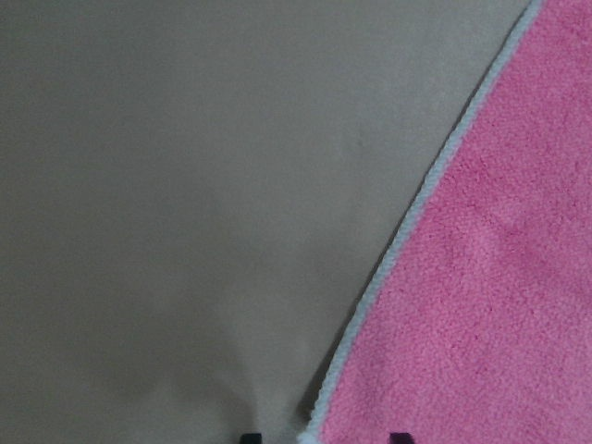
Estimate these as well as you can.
I'd like to know which is nearer the camera: the spot at pixel (186, 406) or the spot at pixel (515, 91).
Answer: Measured from the camera, the closer of the spot at pixel (186, 406) and the spot at pixel (515, 91) is the spot at pixel (186, 406).
Estimate the distance from the camera to the spot at pixel (38, 353). Use mm.
Answer: The spot at pixel (38, 353) lies at roughly 146 mm from the camera.
Estimate the camera's range to the spot at pixel (176, 252). Use mm.
Answer: From the viewpoint of this photo, the spot at pixel (176, 252) is 157 mm away.
What's the camera's distance to the spot at pixel (309, 264)? Use mm.
Answer: Looking through the camera, the spot at pixel (309, 264) is about 168 mm away.
Depth to the spot at pixel (109, 88), please. Use mm.
Answer: By my estimate, the spot at pixel (109, 88) is 153 mm from the camera.
The spot at pixel (515, 91) and the spot at pixel (186, 406): distance? Use mm.
Answer: The spot at pixel (515, 91) and the spot at pixel (186, 406) sit about 188 mm from each other.
What's the length of the vector from the spot at pixel (112, 253) to the spot at pixel (109, 88)? Use mm.
Answer: From the spot at pixel (112, 253) to the spot at pixel (109, 88) it is 59 mm.
